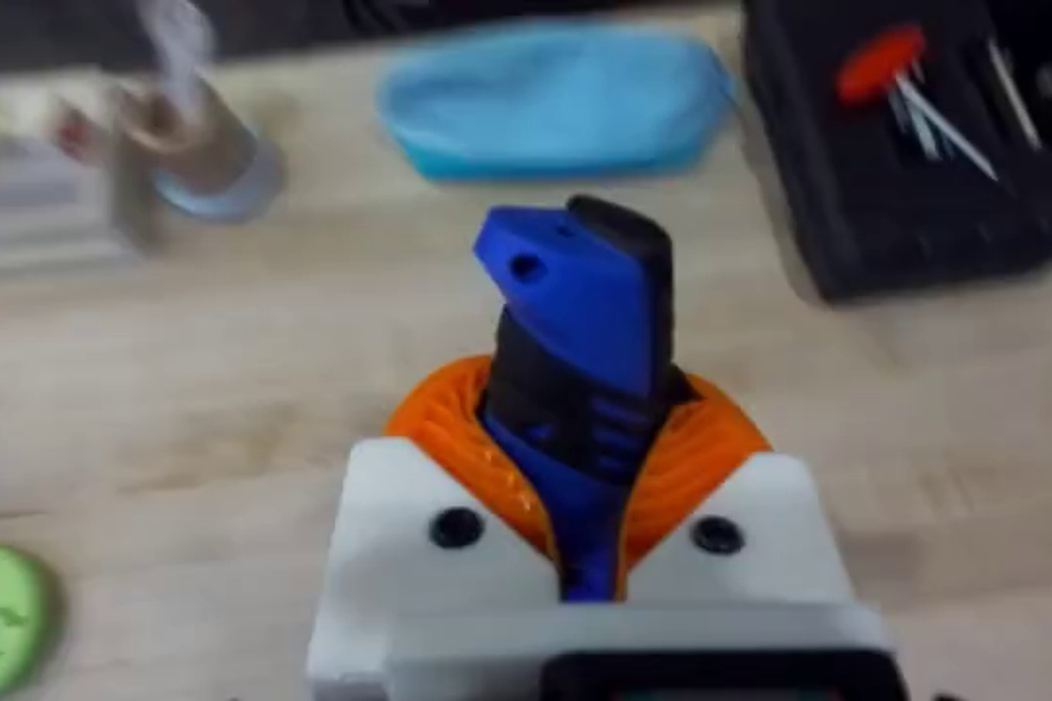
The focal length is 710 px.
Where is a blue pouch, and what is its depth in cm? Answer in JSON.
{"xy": [550, 98], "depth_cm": 46.6}
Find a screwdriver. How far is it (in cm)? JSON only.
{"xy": [883, 59], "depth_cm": 46.6}
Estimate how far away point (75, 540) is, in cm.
42.5
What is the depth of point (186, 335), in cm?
47.2
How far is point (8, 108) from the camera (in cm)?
42.8
